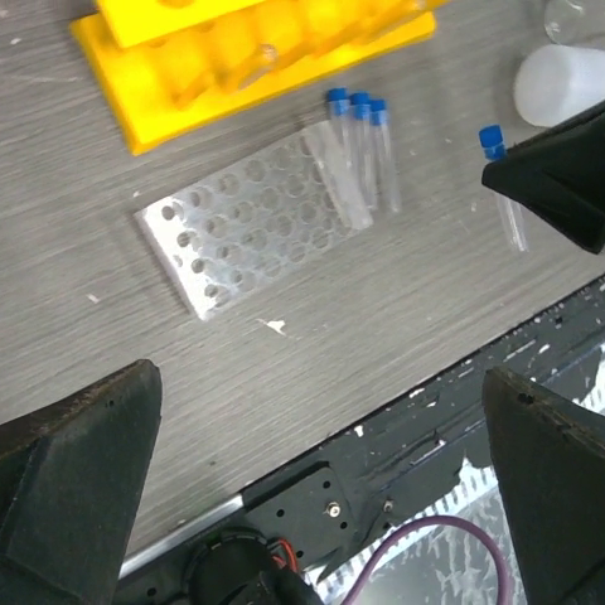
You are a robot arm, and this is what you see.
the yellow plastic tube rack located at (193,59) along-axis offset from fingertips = 240 millimeters
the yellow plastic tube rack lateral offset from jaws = left 79 millimeters
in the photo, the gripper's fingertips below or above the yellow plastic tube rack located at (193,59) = below
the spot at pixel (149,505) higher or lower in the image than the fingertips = lower
